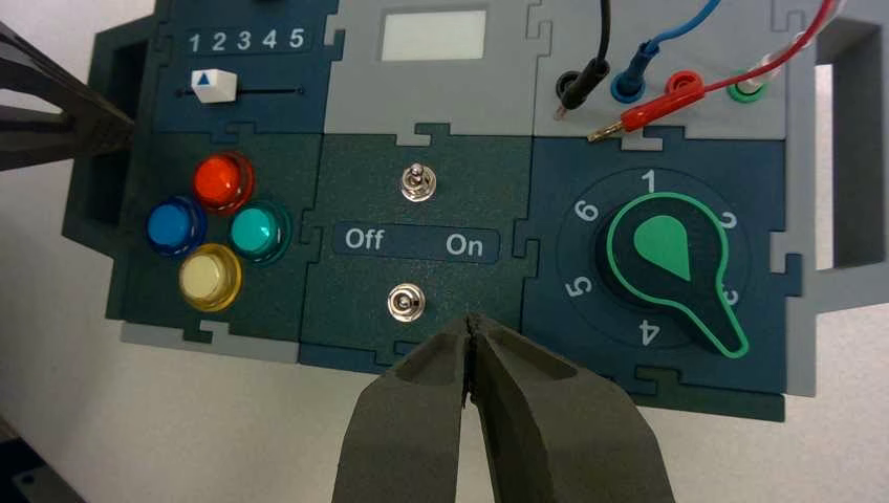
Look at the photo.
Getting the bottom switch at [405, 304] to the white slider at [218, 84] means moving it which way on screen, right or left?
left
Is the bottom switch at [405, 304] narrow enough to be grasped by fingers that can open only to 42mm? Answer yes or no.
yes
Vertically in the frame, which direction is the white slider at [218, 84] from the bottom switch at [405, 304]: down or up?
up
